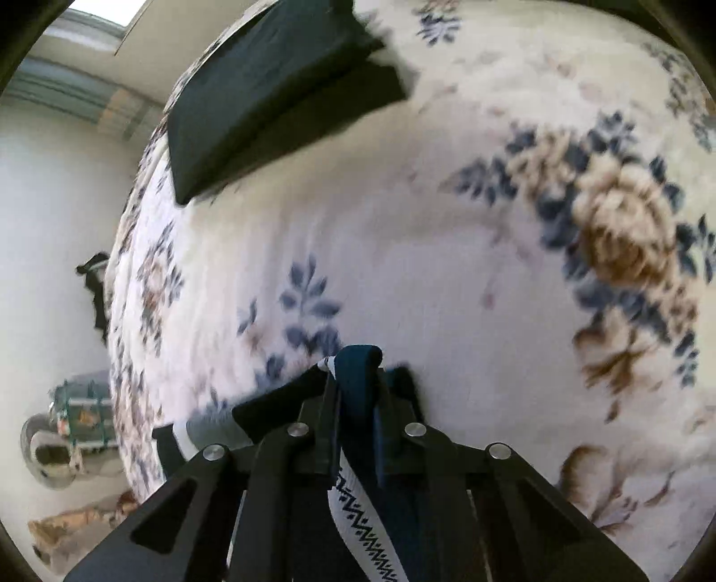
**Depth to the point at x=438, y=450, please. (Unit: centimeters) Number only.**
7.0

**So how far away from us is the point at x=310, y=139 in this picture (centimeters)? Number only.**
22.0

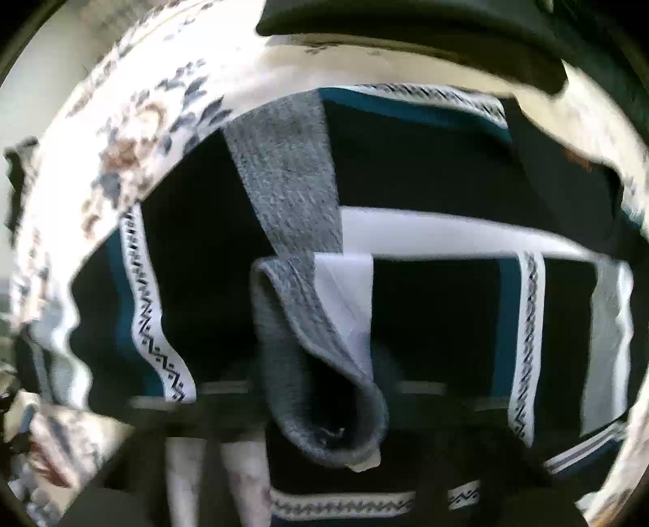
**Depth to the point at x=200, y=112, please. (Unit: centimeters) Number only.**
15.3

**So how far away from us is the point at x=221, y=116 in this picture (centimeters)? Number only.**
15.1

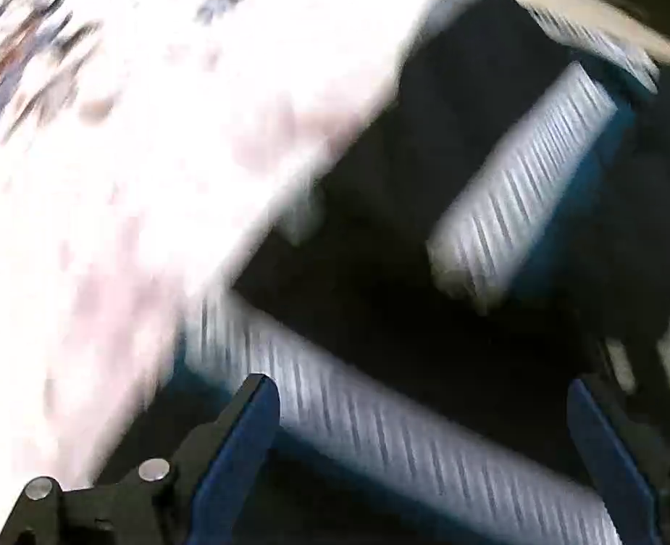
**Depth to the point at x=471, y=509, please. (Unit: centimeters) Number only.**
15.4

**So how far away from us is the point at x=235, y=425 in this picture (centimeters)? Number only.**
9.5

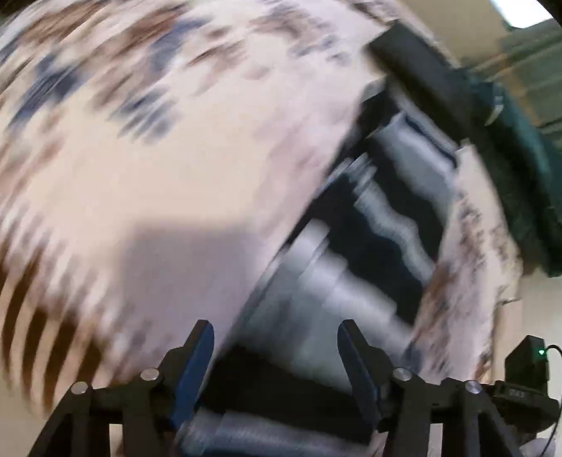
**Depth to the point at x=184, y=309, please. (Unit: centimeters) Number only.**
18.5

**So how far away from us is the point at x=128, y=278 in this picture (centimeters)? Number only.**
17.0

